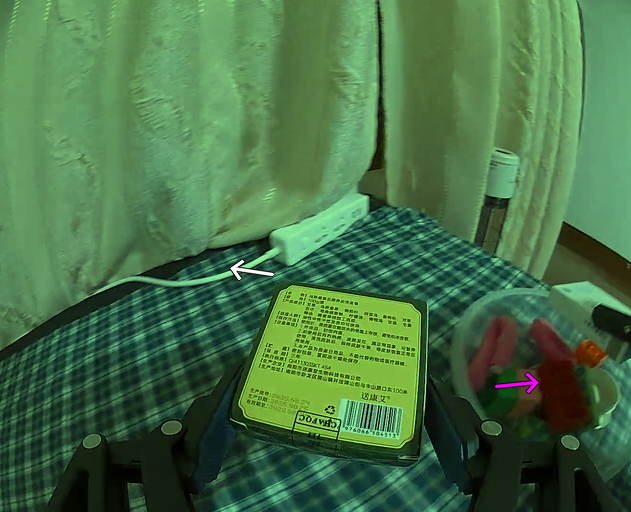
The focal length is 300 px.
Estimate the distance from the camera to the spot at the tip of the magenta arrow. roughly 17.1 cm
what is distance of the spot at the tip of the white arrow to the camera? roughly 39.7 cm
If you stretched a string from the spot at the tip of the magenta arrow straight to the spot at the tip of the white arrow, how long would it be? roughly 37.8 cm
